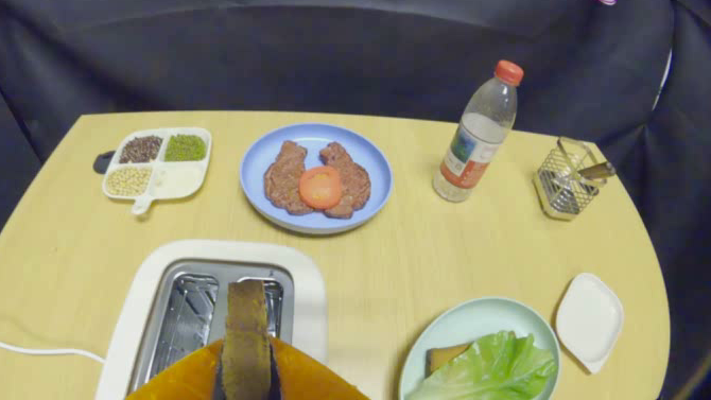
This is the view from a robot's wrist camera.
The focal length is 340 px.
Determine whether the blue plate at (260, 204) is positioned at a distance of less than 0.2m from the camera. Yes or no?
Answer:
no
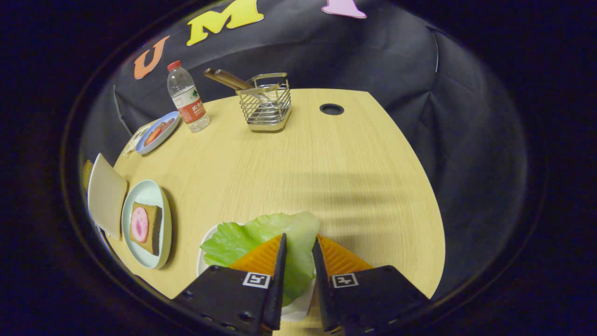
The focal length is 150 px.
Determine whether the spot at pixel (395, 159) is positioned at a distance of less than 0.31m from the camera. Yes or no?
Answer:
yes
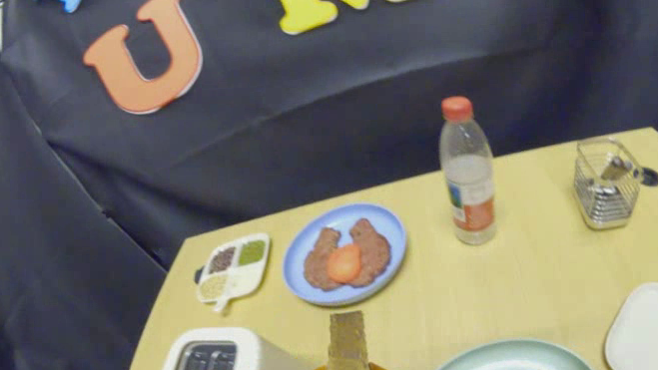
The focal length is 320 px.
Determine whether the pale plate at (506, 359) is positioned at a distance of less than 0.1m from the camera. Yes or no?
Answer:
no
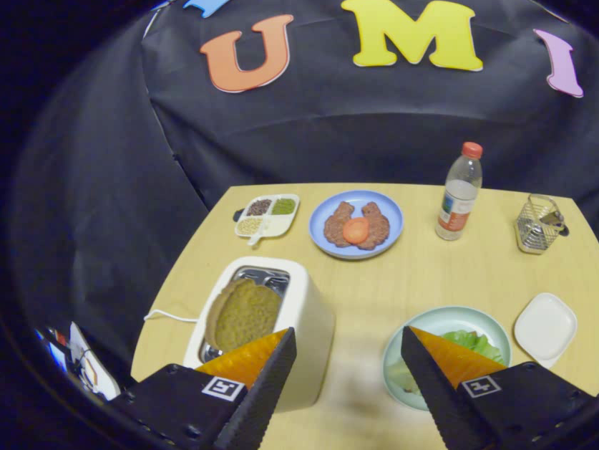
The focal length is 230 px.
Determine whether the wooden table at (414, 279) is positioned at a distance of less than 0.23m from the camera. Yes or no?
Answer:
no
